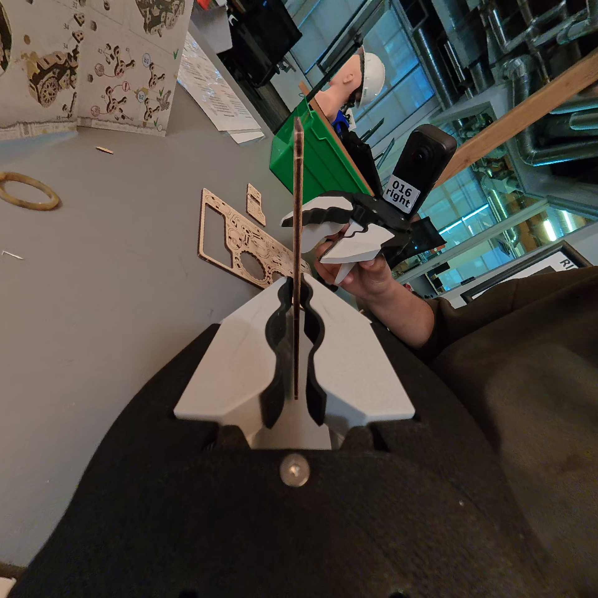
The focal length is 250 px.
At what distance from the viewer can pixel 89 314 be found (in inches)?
4.49

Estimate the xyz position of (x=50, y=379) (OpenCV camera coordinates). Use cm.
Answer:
(-9.3, 3.0, 9.4)

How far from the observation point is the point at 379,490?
1.87 inches

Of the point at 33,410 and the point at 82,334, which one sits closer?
the point at 33,410

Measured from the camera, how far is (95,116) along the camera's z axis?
0.166 metres

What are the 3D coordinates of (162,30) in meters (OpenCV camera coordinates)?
(-0.095, -0.188, 0.175)

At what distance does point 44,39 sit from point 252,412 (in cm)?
18.8

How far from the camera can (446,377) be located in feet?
1.012

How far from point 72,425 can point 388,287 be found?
1.096 ft

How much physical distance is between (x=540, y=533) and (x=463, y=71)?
609.5 centimetres

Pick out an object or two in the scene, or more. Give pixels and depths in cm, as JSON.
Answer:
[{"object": "green bin", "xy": [310, 162], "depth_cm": 41.8}]

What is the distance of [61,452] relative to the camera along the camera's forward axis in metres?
0.087

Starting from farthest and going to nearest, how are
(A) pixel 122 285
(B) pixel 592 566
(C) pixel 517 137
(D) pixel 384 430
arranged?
(C) pixel 517 137 → (B) pixel 592 566 → (A) pixel 122 285 → (D) pixel 384 430

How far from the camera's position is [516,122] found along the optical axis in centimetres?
217.8

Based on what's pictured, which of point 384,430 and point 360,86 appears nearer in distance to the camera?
point 384,430

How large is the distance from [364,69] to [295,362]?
1765 mm

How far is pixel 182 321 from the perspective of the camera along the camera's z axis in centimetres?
15.0

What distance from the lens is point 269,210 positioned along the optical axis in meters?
0.342
